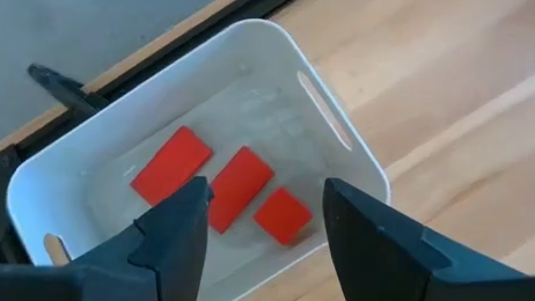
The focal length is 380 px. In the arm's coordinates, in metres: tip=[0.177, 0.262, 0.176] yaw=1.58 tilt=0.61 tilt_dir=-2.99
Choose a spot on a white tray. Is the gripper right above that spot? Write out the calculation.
White tray: at (105, 174)
Where the gripper would land: (269, 215)
Gap right in the picture ≈ -0.126 m
Gap up in the picture ≈ 0.033 m
Picture right, in the arm's axes = (cos(yaw), sin(yaw)) = (cos(1.58), sin(1.58)) = (-0.009, 1.000)
Picture up, in the arm's axes = (-sin(yaw), cos(yaw)) = (-1.000, -0.009)
Move = gap right * picture right + gap up * picture up = -0.126 * (-0.009, 1.000) + 0.033 * (-1.000, -0.009) = (-0.032, -0.126) m
Goal = tip + move = (0.177, 0.262) + (-0.032, -0.126) = (0.145, 0.136) m
Length of the move = sqrt((-0.032)^2 + (-0.126)^2) = 0.130 m
Lined up (within 0.02 m)? 0.130 >= 0.02, so no
